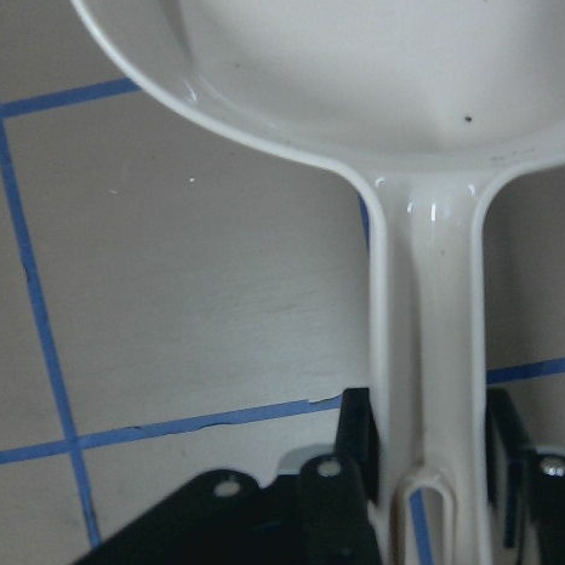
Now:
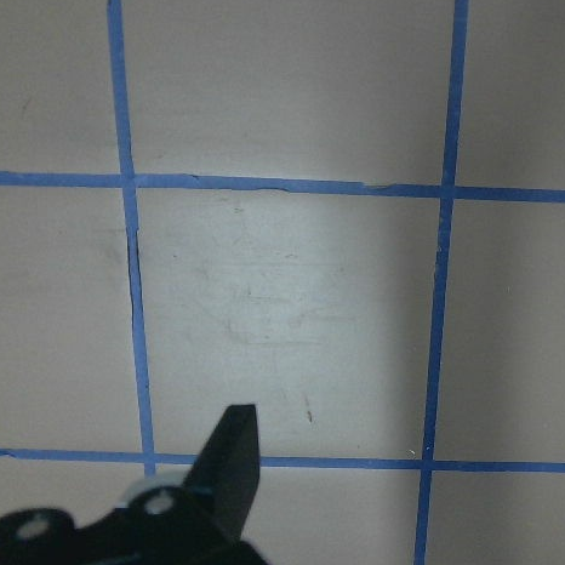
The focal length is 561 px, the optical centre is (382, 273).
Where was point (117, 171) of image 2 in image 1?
[60, 437]
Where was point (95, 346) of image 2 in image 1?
out of view
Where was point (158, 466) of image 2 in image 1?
out of view
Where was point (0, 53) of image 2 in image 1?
out of view
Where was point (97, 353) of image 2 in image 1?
out of view
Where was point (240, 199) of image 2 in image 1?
[185, 442]
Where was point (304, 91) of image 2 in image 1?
[228, 322]
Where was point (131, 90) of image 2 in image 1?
[61, 356]
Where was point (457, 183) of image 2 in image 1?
hidden
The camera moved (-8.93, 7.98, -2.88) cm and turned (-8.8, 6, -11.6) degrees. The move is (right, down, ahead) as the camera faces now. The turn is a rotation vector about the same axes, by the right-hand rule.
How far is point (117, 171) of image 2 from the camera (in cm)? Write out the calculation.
Same point in image 1: (60, 437)
Lens distortion: small
Without the rotation = (60, 437) rotated by (8.8, -6, 11.6) degrees = (-33, 279)
Parallax in x = -33 - 117 = -150 px
Pixels from centre = -33 - 382 = -415 px
Depth = (focal length × move right - pixels from centre × move ahead) / parallax = (561 × (-8.93) - (-415) × (-2.88)) / (-150) = (-5009.73 - 1195.2) / (-150) = -6204.93 / (-150) = 41.4 cm
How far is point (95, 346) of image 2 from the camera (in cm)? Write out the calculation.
Same point in image 1: out of view, so can't triangulate
Depth ≈ 44.1 cm
